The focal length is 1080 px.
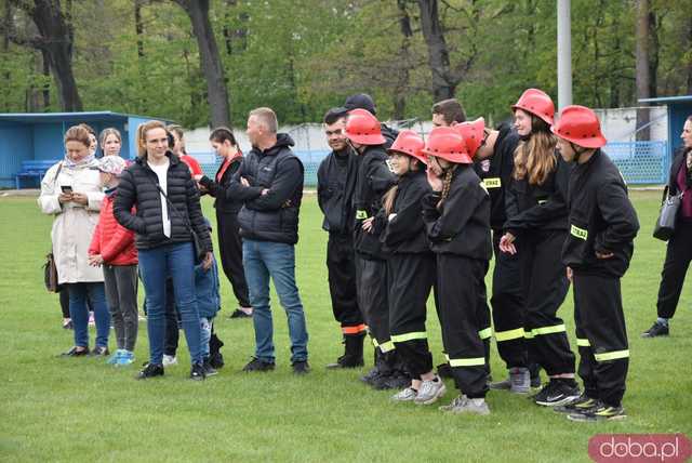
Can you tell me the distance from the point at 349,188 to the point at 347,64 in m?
39.3

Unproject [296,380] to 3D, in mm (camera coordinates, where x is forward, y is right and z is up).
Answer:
(8852, -402, -1215)

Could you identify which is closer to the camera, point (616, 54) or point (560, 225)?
point (560, 225)

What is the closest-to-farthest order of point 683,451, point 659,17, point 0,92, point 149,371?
1. point 683,451
2. point 149,371
3. point 659,17
4. point 0,92

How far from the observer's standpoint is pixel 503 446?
653 cm

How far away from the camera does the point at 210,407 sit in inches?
309

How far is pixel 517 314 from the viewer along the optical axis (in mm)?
7953

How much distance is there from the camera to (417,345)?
7.80 meters

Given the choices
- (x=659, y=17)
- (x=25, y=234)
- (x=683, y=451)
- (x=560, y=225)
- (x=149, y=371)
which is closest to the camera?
(x=683, y=451)

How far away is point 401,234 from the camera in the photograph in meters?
7.71

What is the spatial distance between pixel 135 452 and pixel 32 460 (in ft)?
1.96

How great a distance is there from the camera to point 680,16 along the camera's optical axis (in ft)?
139

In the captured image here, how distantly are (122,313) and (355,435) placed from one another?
3.51m

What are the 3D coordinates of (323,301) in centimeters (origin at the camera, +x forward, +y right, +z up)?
(1346, -28, -87)

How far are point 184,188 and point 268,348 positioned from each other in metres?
1.57

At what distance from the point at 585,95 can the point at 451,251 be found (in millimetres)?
43092

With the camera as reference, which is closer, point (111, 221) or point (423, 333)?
point (423, 333)

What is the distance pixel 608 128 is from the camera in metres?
42.3

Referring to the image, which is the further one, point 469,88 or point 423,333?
point 469,88

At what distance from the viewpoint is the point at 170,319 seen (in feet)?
31.7

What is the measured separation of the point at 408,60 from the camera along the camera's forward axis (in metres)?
46.8

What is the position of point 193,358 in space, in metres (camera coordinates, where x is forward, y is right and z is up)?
(8.98, -1.27, -1.05)

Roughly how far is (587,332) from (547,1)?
40623mm
